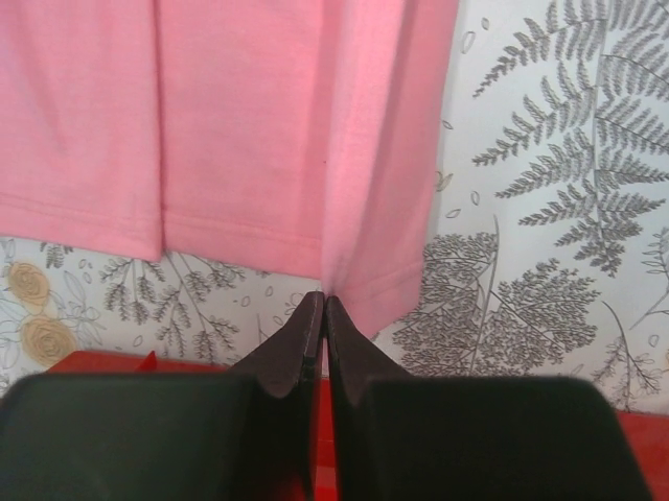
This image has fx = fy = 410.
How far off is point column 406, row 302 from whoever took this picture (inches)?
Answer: 8.0 inches
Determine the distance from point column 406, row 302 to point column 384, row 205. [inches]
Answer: 2.2 inches
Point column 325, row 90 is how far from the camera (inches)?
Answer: 7.2 inches
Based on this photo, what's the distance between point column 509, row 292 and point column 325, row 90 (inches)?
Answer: 5.3 inches
